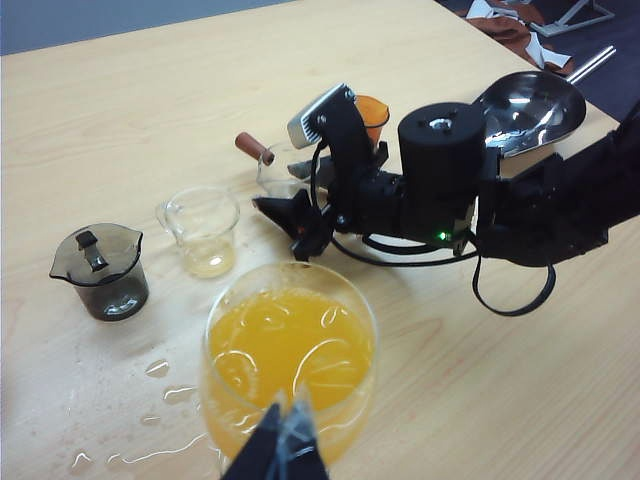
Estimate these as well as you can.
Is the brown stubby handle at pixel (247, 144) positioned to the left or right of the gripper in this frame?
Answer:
left
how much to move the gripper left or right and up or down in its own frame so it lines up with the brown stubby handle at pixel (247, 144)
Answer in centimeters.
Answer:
left 7.9 cm, then down 6.2 cm
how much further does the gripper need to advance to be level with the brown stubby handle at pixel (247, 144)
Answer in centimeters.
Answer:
39.8 cm
